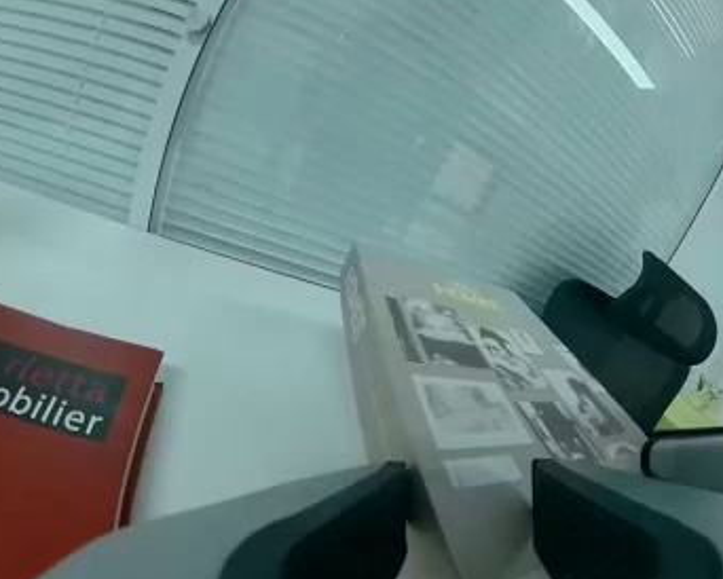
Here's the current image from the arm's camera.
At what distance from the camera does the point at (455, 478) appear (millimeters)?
91 mm from the camera.
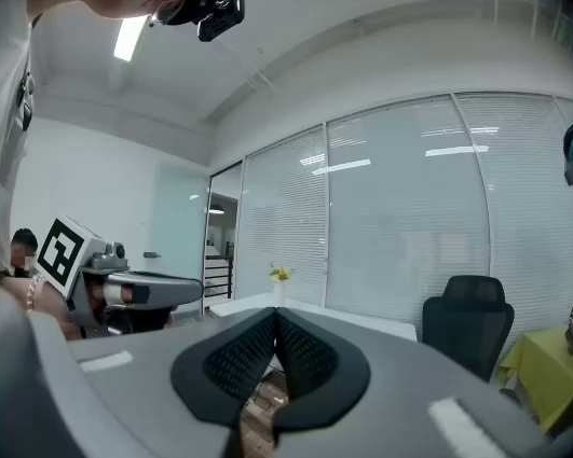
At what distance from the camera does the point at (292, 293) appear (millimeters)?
1328 mm from the camera.
